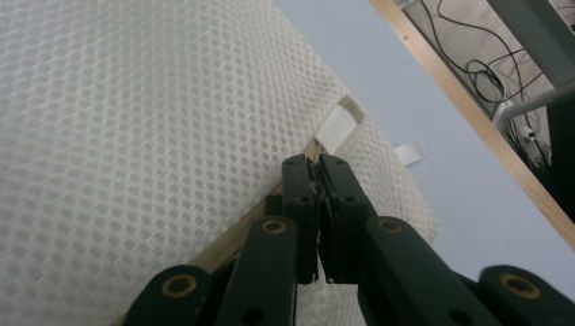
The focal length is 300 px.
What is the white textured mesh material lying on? It is lying on a pale table with a wooden edge.
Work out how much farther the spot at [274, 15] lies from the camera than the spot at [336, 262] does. Approximately 6.4 cm.
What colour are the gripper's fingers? Black.
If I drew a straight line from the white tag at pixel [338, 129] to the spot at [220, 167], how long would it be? Approximately 5.5 cm.
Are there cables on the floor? Yes, there are dark cables on the floor.
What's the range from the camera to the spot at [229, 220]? Approximately 8.6 cm.
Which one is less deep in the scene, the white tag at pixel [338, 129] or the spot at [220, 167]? The spot at [220, 167].
